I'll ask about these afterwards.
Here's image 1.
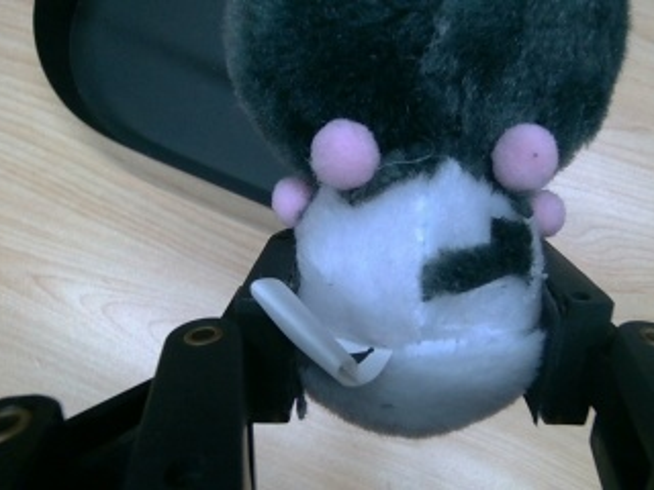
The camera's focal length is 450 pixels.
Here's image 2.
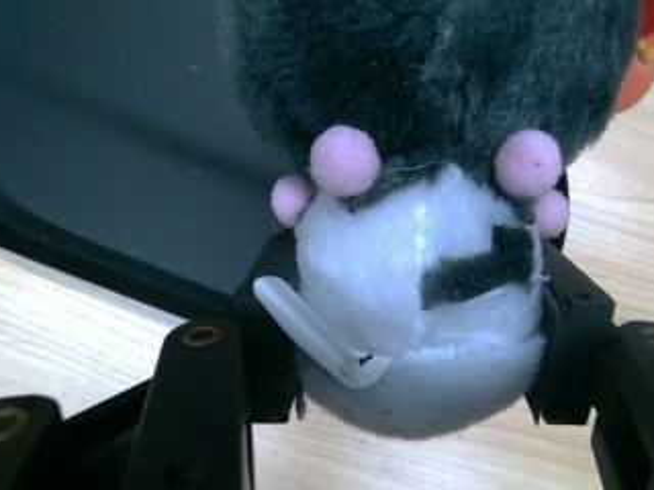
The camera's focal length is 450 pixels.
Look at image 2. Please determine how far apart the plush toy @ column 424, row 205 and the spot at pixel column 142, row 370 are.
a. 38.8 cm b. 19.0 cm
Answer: b. 19.0 cm
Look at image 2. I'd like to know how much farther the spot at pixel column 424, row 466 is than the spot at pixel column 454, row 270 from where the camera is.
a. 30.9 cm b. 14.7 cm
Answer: b. 14.7 cm
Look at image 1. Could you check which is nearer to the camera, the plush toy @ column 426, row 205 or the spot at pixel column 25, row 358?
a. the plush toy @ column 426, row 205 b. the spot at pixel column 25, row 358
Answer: a. the plush toy @ column 426, row 205
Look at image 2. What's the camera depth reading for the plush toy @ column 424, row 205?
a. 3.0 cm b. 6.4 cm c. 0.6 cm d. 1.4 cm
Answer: b. 6.4 cm
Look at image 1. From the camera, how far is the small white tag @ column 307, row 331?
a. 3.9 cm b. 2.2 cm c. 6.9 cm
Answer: c. 6.9 cm
